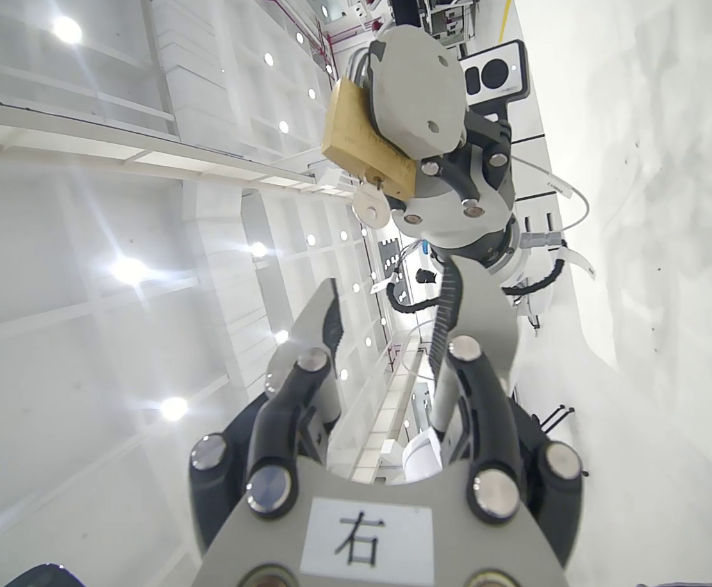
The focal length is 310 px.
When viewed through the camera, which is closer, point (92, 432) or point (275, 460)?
point (275, 460)

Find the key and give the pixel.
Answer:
(372, 207)

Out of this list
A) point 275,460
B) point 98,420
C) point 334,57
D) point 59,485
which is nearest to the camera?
point 275,460

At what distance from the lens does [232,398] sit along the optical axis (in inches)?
159.13

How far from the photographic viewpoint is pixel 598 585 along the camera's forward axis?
182.2 cm

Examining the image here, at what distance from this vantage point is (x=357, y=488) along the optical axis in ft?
0.217

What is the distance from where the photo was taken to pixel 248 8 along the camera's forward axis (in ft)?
16.076

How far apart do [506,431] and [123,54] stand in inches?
196.29

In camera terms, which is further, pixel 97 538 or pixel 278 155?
pixel 278 155

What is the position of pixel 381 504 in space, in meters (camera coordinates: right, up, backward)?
(0.006, -0.043, -0.063)

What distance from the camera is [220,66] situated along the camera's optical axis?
4261 millimetres

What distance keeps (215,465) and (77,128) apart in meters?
3.395

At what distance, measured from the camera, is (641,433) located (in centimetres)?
141.7

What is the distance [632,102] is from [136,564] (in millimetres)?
4147

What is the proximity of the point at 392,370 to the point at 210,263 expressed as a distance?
15.554ft

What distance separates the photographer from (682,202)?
0.218 metres

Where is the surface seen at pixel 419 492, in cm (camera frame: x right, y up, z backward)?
(1.4, -4.2, -6.5)

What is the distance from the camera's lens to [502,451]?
2.65 inches
